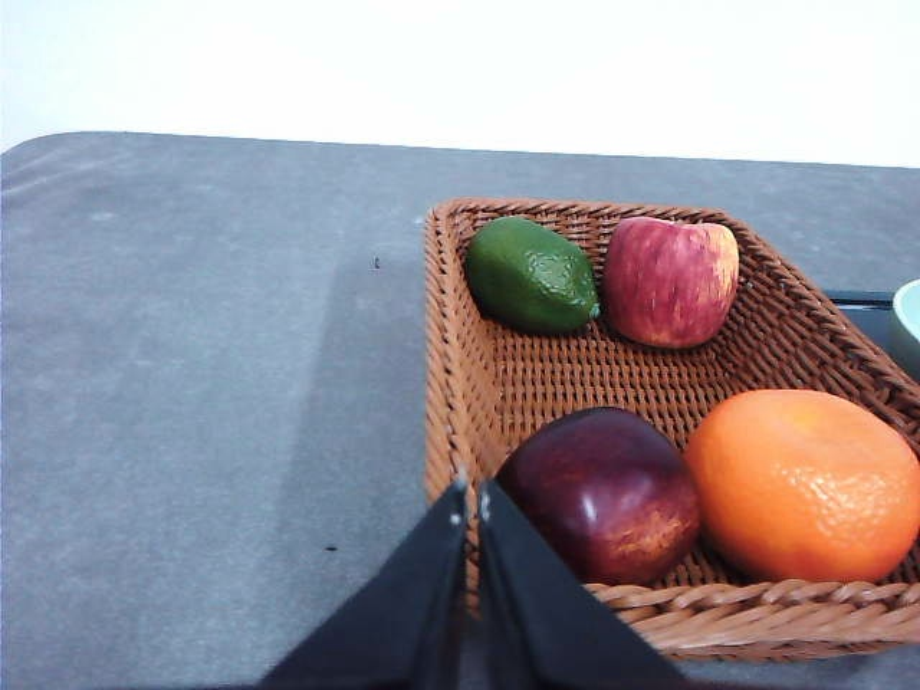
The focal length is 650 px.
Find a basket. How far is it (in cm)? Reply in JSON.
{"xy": [499, 381], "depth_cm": 33.1}
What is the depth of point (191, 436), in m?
0.301
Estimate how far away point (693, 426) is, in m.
0.319
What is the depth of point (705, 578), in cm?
23.9
